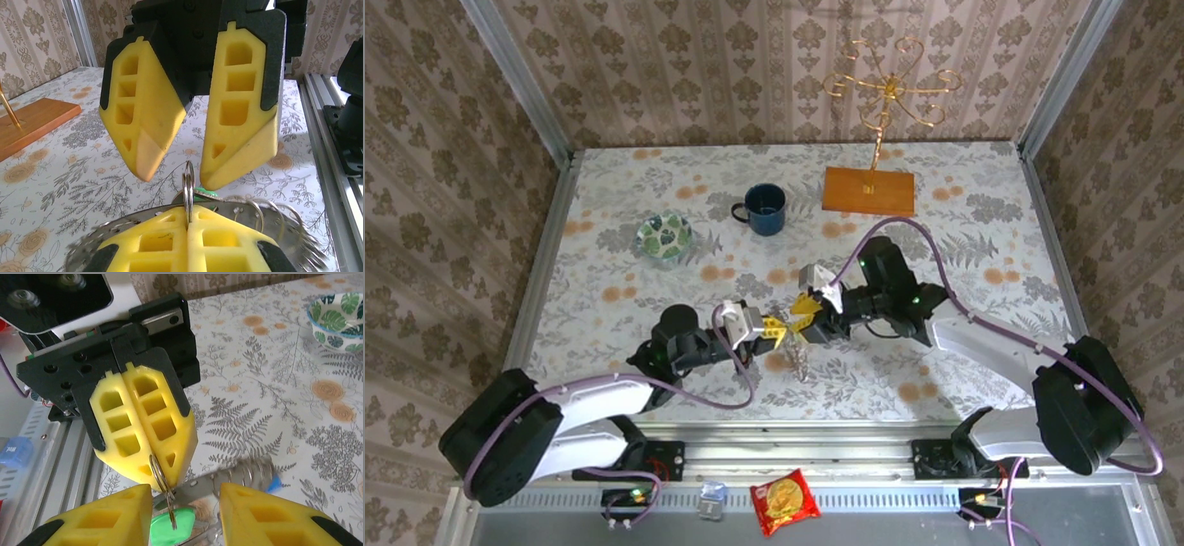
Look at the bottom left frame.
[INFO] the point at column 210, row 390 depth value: 0.348 m.
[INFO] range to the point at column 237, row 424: 0.301 m.
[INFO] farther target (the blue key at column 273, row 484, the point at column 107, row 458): The blue key at column 273, row 484.
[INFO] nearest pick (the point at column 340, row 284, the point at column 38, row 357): The point at column 38, row 357.
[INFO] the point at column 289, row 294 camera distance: 0.497 m.
